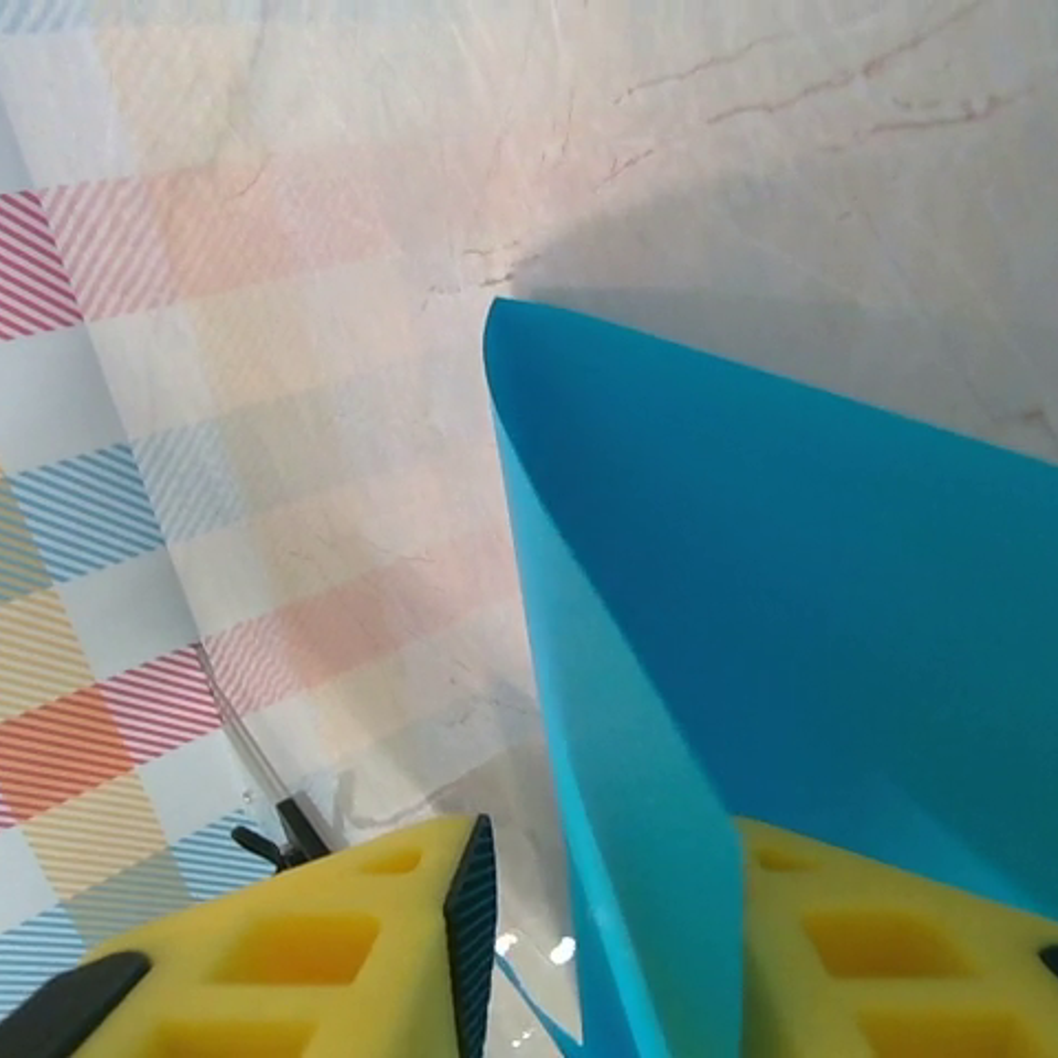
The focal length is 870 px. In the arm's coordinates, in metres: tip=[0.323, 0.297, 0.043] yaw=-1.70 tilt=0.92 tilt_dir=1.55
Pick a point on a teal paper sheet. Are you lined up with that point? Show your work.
Teal paper sheet: at (856, 627)
Spot straight below the gripper: (730, 764)
Offset right in the picture ≈ 0.010 m
Offset up in the picture ≈ 0.023 m
Picture right, in the arm's axes = (cos(yaw), sin(yaw)) = (cos(-1.70), sin(-1.70)) = (-0.129, -0.992)
Picture up, in the arm's axes = (-sin(yaw), cos(yaw)) = (0.992, -0.129)
Move = offset right × picture right + offset up × picture up = 0.010 × (-0.129, -0.992) + 0.023 × (0.992, -0.129) = (0.022, -0.013) m
New position = tip + move = (0.323, 0.297) + (0.022, -0.013) = (0.345, 0.284) m
Length of the move = √(0.022² + (-0.013)²) = 0.026 m
Lined up (within 0.02 m)? 0.026 ≥ 0.02, so no
